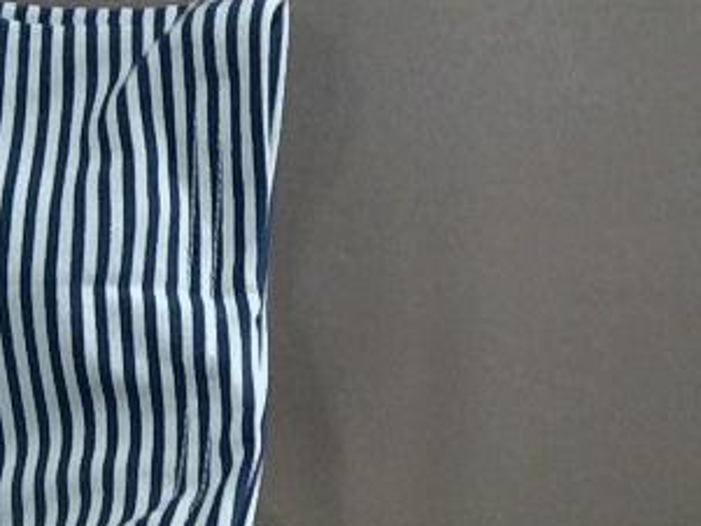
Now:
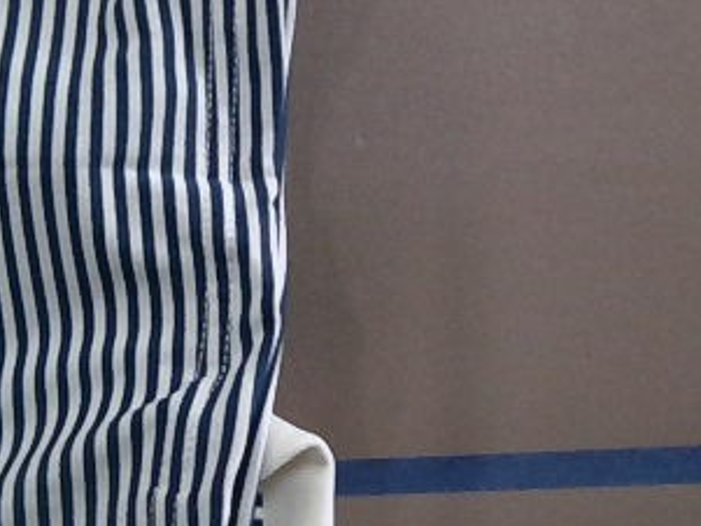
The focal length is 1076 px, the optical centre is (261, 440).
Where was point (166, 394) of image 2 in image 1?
[144, 512]
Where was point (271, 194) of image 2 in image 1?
[253, 311]
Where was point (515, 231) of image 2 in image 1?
[498, 349]
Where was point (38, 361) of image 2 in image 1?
[15, 476]
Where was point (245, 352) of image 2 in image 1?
[225, 472]
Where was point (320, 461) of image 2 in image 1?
out of view
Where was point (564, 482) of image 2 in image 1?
out of view
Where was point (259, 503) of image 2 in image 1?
out of view
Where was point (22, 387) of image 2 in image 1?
out of view
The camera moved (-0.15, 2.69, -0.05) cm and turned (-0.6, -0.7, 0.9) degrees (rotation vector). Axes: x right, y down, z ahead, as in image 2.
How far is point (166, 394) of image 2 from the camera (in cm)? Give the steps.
Same point in image 1: (144, 512)
Lens distortion: small
Corrected for the turn = (144, 512) rotated by (0.6, 0.7, -0.9) degrees = (158, 502)
Disparity in y = 502 - 394 = 108 px
Pixels from centre = 502 - 440 = 62 px
Depth = (focal length · move down - pixels from centre · move ahead) / disparity = (1076 · 2.69 - 62 · (-0.05)) / 108 = (2894.44 - (-3.1)) / 108 = 2897.54 / 108 = 26.8 cm
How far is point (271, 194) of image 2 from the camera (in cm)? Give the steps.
Same point in image 1: (253, 311)
Lens distortion: small
Corrected for the turn = (253, 311) rotated by (0.6, 0.7, -0.9) degrees = (264, 300)
Disparity in y = 300 - 194 = 106 px
Pixels from centre = 300 - 440 = -140 px
Depth = (focal length · move down - pixels from centre · move ahead) / disparity = (1076 · 2.69 - (-140) · (-0.05)) / 106 = (2894.44 - 7) / 106 = 2887.44 / 106 = 27.2 cm
